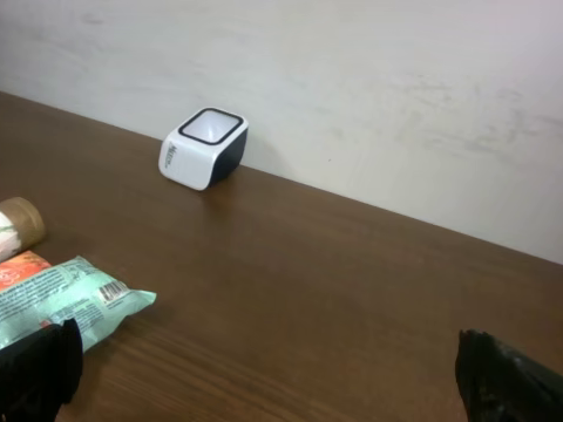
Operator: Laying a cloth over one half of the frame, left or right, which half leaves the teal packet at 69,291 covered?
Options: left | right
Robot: left
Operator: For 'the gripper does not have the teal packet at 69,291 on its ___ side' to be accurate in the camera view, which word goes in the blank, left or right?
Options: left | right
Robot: right
